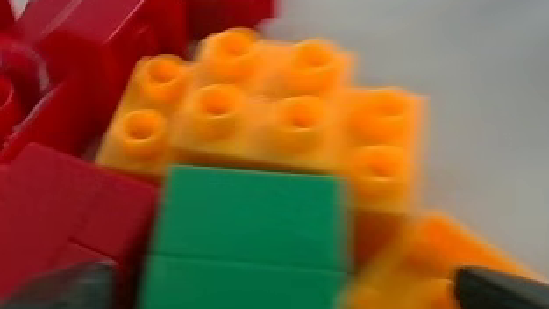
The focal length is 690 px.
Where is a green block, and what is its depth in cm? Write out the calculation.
Position in the image: (221, 213)
Edges: (161, 210), (346, 224)
Apparent span = √((346 - 161)² + (224 - 210)²) = 186 px
Actual span ≈ 3.3 cm
Depth = focal length × actual span / apparent span = 690 × 3.3 / 186 = 12.2 cm
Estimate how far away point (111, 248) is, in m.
0.123
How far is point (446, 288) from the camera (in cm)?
12.4
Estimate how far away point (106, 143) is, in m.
0.143
